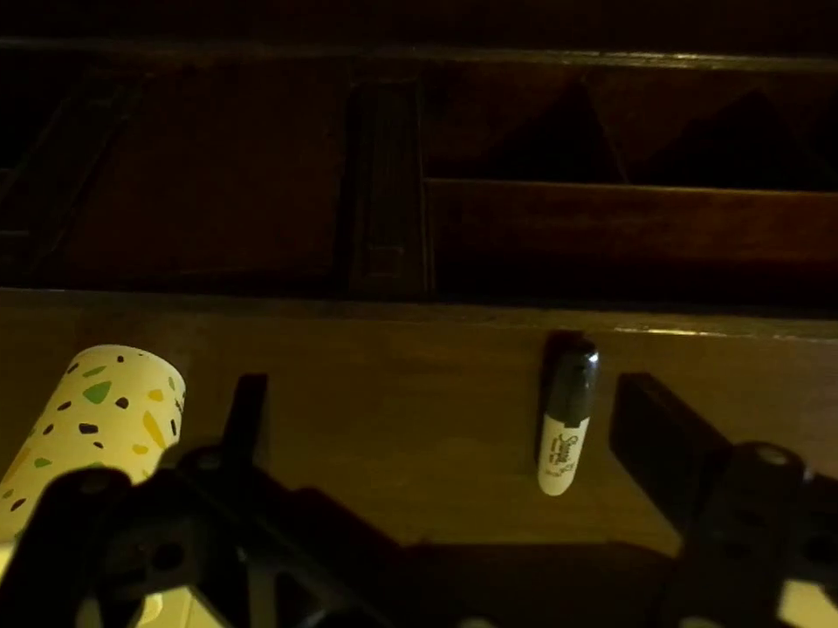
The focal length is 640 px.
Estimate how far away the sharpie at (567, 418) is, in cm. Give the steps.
Real size ≈ 2.2 cm
Edge pixels: (543, 414), (588, 423)
Apparent size = √((588 − 543)² + (423 − 414)²) = 46 px
Distance = focal length × real size / apparent size = 640 × 2.2 / 46 = 30.6 cm
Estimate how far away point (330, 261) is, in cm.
31.2
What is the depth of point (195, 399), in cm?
34.6
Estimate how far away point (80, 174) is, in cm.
38.1
